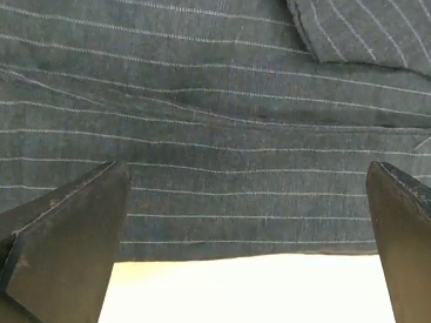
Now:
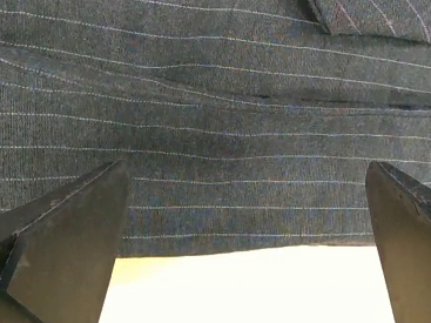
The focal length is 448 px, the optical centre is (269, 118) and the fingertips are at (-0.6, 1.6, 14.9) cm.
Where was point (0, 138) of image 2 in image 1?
[34, 152]
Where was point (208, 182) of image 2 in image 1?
[213, 193]
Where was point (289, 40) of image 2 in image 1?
[284, 67]
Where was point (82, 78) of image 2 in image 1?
[106, 99]
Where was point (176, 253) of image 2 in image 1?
[184, 257]
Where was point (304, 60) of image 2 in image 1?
[297, 85]
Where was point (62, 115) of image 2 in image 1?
[88, 133]
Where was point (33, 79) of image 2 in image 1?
[64, 100]
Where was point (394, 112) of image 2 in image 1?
[378, 129]
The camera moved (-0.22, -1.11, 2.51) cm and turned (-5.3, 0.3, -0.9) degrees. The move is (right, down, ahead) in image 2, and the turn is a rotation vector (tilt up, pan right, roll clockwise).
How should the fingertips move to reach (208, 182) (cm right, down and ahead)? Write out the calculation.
Match in image 1: (213, 193)
Lens distortion: small
With the camera's turn undone = (213, 193) rotated by (5.3, -0.3, 0.9) degrees = (210, 150)
Parallax in y = 150 - 182 = -32 px
Pixels from centre = 150 - 118 = 32 px
Depth = (focal length * move down - pixels from centre * move ahead) / parallax = (448 * (-1.11) - 32 * 2.51) / (-32) = (-497.28 - 80.32) / (-32) = -577.6 / (-32) = 18.1 cm
Right of the camera = (x - centre x) * depth / focal length = (208 - 269) * 18.1 / 448 = -2.5 cm
Down from the camera = (y - centre y) * depth / focal length = (182 - 118) * 18.1 / 448 = 2.6 cm
Offset = (right, down, depth) - fingertips = (-2.5, 2.6, 18.1) - (-0.6, 1.6, 14.9) = (-1.9, 1.0, 3.2) cm
Between the fingers? no
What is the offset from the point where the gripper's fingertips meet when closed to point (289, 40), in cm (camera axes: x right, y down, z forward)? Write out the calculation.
Match in image 1: (284, 67)
Lens distortion: small
With the camera's turn undone = (284, 67) rotated by (5.3, -0.3, 0.9) degrees = (283, 25)
Parallax in y = 25 - 40 = -15 px
Pixels from centre = 25 - 118 = -93 px
Depth = (focal length * move down - pixels from centre * move ahead) / parallax = (448 * (-1.11) - (-93) * 2.51) / (-15) = (-497.28 - (-233.43)) / (-15) = -263.85 / (-15) = 17.6 cm
Right of the camera = (x - centre x) * depth / focal length = (289 - 269) * 17.6 / 448 = 0.8 cm
Down from the camera = (y - centre y) * depth / focal length = (40 - 118) * 17.6 / 448 = -3.1 cm
Offset = (right, down, depth) - fingertips = (0.8, -3.1, 17.6) - (-0.6, 1.6, 14.9) = (1.4, -4.7, 2.7) cm
Between the fingers? no
